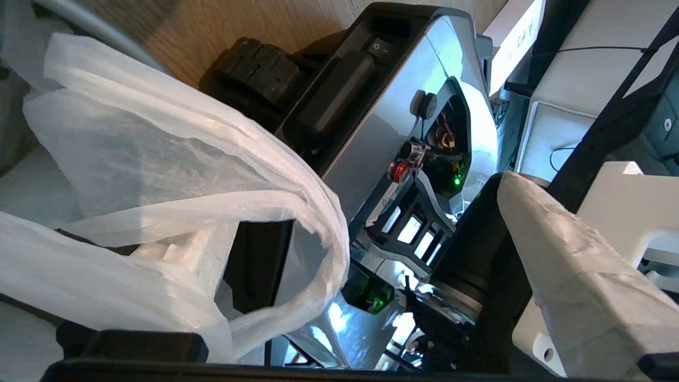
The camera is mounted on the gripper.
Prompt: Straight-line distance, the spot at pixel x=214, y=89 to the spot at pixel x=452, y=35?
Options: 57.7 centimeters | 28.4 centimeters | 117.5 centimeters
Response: 28.4 centimeters

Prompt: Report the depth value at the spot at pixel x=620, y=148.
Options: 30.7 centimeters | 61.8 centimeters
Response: 30.7 centimeters

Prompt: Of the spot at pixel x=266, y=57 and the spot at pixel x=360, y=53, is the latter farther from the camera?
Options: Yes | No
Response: No

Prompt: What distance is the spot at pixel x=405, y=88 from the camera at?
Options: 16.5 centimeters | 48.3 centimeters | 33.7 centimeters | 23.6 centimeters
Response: 33.7 centimeters

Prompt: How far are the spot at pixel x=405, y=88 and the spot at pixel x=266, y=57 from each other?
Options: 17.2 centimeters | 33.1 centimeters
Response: 17.2 centimeters

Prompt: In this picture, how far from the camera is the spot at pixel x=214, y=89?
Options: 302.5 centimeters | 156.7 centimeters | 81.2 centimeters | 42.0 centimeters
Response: 42.0 centimeters

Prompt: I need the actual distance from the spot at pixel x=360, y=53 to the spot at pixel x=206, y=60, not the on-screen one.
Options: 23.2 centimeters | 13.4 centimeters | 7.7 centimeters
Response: 23.2 centimeters

